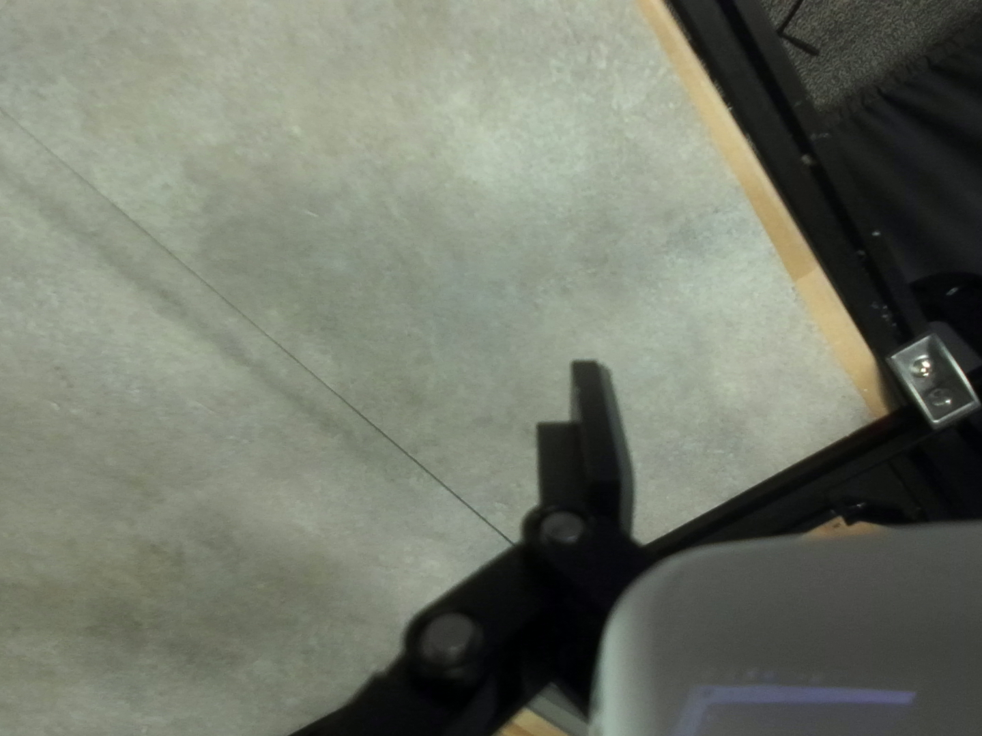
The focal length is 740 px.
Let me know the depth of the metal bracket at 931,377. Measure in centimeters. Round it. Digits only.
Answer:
28
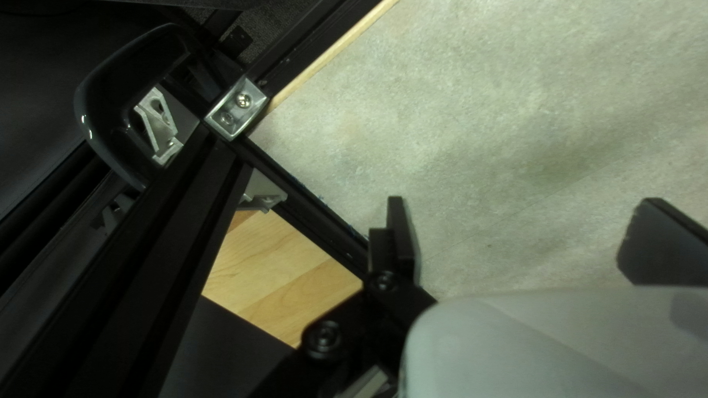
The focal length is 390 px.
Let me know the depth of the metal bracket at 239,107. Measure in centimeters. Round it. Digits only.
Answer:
23
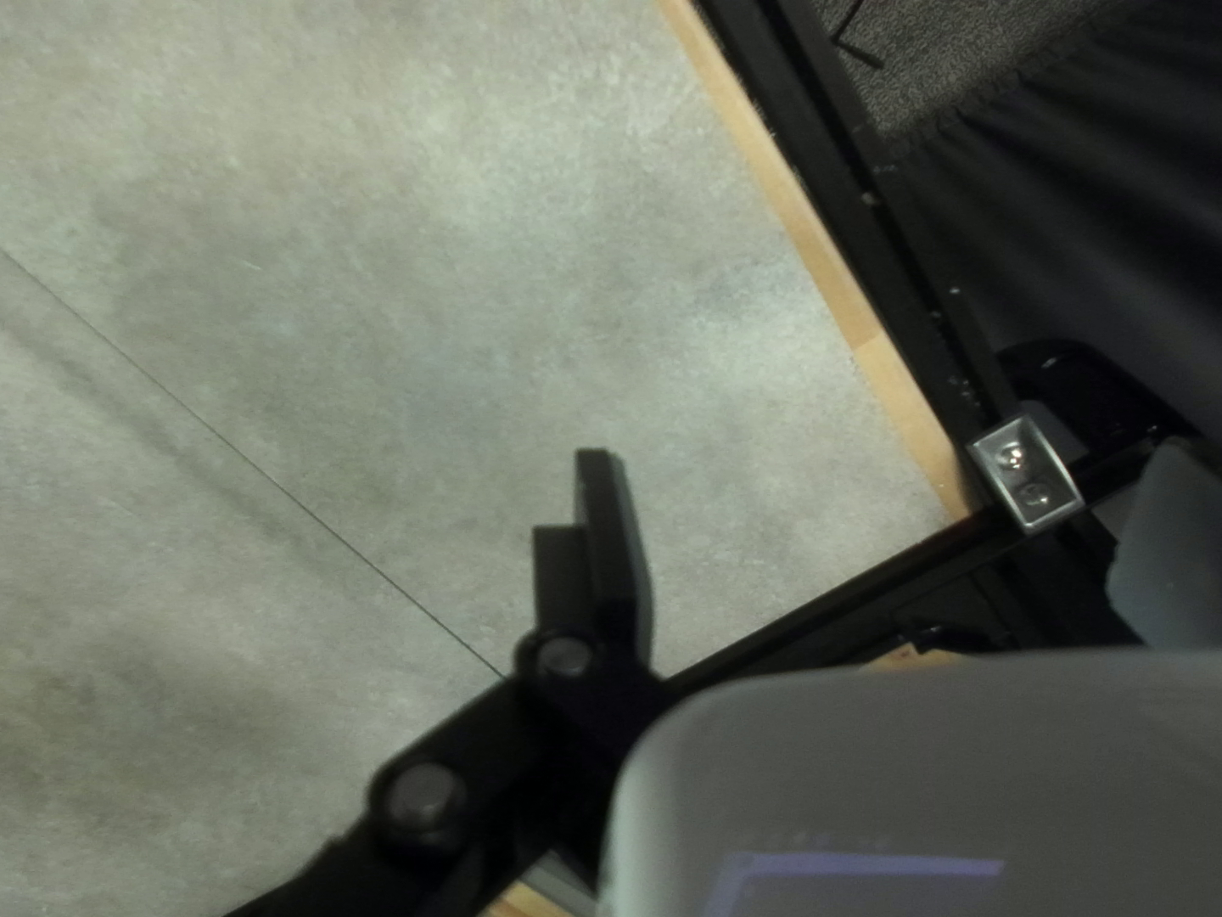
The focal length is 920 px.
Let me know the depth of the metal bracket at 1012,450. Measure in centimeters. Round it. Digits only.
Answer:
28
